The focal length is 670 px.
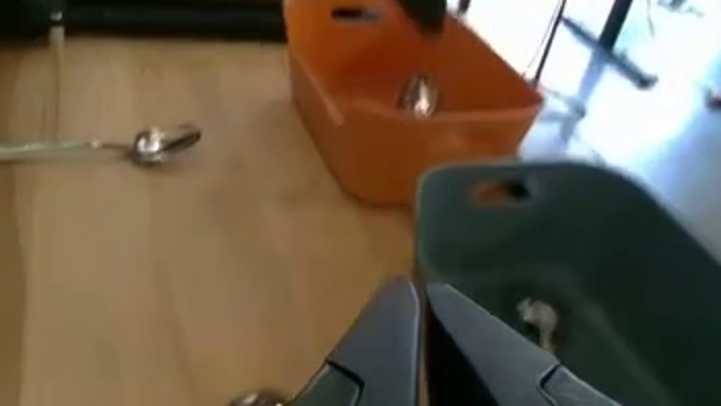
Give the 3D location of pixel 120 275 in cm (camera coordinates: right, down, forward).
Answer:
(-13.0, 3.9, 36.5)

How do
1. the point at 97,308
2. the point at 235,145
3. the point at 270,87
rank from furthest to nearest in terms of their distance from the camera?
the point at 270,87
the point at 235,145
the point at 97,308

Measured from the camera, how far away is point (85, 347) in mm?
323

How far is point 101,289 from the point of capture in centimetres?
35.3

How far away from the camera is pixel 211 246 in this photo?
39.5 cm

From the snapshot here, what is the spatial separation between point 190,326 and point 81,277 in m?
0.068

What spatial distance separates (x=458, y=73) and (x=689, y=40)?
3.596 meters

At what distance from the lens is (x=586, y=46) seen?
10.675ft

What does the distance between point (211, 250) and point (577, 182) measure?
21.7 centimetres

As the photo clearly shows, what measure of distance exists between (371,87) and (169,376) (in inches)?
13.27

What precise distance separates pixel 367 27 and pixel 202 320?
0.318 meters

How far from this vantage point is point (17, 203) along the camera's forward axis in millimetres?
395

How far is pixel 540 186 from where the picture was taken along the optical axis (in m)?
0.384

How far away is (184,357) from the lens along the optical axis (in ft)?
1.078

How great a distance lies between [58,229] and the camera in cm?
38.4

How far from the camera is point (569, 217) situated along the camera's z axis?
0.397m

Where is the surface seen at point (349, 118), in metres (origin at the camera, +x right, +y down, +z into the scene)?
(-0.007, -0.053, 0.416)

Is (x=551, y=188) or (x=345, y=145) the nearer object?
(x=551, y=188)

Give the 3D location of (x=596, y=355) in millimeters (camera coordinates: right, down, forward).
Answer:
(131, 85, 371)

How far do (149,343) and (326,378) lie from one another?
0.932 ft

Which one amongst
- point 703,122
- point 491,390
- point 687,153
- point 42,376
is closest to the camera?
point 491,390

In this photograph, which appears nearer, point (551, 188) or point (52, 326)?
point (52, 326)

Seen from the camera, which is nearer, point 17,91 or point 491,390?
point 491,390
